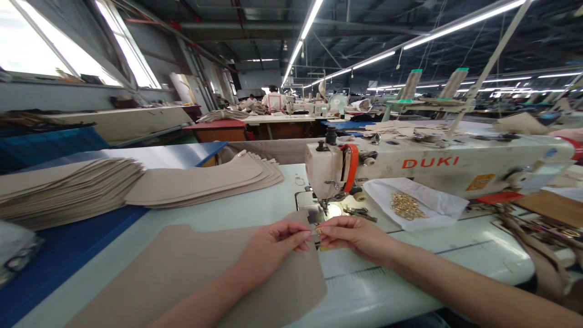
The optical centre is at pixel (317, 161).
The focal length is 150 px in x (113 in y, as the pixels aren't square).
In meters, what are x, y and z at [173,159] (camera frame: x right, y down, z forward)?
(-3.511, -0.065, 3.579)

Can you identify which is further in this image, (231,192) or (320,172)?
(231,192)

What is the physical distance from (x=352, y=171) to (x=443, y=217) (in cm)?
30.9

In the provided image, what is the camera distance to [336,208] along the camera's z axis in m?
0.353

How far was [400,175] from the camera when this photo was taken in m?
0.253

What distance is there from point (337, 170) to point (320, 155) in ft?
0.139

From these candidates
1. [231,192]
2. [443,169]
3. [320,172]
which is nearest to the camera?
[320,172]

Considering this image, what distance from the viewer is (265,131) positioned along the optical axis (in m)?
2.122

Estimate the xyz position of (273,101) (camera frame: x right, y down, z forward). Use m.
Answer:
(-0.823, -1.498, 2.754)

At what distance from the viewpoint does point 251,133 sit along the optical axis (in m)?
1.699

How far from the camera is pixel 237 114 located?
2128 mm

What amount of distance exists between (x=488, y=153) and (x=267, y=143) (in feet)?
3.304

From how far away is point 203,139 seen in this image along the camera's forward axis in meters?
1.619

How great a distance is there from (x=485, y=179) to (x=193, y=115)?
4.999 meters

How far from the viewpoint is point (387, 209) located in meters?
0.356

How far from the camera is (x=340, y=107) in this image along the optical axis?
2506 mm

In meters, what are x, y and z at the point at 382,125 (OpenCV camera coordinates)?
(0.559, -0.414, 1.256)

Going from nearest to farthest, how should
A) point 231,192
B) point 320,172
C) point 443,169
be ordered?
point 320,172
point 443,169
point 231,192

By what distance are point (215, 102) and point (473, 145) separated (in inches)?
308.89

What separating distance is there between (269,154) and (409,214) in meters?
0.959

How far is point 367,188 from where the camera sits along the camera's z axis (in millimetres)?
435
